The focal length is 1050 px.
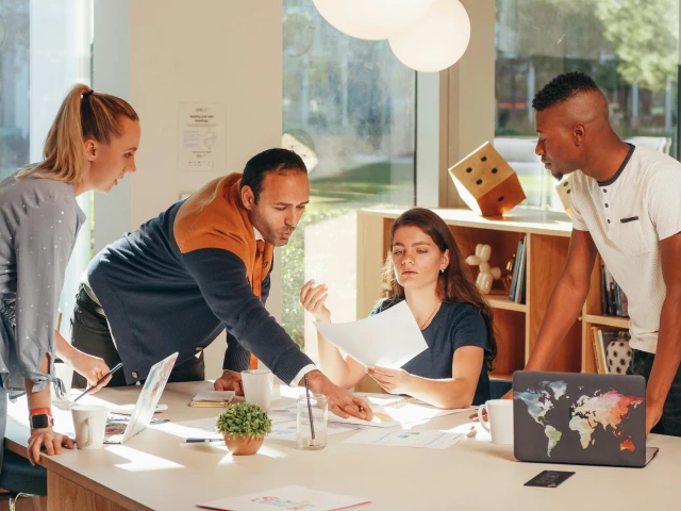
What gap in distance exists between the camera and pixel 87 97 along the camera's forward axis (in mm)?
2607

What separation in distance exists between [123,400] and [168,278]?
15.6 inches

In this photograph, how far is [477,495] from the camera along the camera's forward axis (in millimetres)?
2095

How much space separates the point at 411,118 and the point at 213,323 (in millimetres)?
2903

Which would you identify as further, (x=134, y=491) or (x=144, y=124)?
(x=144, y=124)

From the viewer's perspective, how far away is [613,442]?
90.1 inches

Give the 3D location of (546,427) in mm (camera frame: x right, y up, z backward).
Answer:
(459, -383, -2330)

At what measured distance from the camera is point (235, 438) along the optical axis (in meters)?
2.39

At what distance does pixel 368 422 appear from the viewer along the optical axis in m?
2.74

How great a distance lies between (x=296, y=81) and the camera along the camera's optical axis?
5.43 meters

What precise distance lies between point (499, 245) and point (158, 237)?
2491 millimetres

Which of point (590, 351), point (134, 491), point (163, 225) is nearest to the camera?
point (134, 491)

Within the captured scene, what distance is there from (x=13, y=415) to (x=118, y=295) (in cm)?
52

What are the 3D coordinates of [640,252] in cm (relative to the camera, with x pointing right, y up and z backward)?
(81, 1, -282)

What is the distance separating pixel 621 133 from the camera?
5733mm

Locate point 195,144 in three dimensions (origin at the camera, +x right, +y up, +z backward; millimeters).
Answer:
(-646, 495, -4646)

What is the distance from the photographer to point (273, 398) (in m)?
3.11

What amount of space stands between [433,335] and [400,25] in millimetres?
1253

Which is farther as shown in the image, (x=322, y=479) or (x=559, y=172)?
(x=559, y=172)

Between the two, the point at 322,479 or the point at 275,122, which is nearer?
the point at 322,479

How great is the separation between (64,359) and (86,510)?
747mm

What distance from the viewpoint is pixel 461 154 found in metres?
5.71

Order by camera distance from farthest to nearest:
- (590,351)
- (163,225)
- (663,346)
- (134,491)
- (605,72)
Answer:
(605,72) > (590,351) > (163,225) > (663,346) > (134,491)
